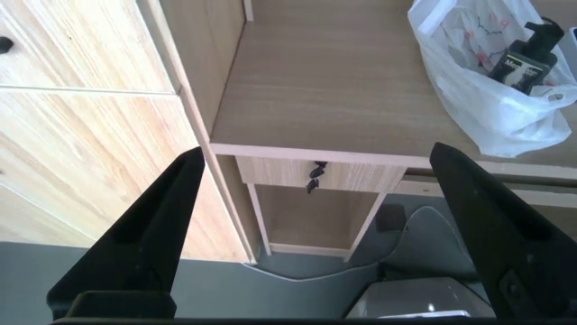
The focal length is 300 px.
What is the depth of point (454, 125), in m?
0.478
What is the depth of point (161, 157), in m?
0.472
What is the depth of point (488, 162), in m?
0.441
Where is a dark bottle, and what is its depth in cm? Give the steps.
Position in the image: (527, 61)
Edges: (513, 43), (549, 70)
Size in pixels = √((549 − 513)² + (70 − 43)²) = 45 px
Physical size ≈ 6.2 cm
Depth = focal length × physical size ÷ size in pixels = 300 × 6.2 ÷ 45 = 41.3 cm
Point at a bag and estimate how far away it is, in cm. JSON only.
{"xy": [514, 122], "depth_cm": 37.9}
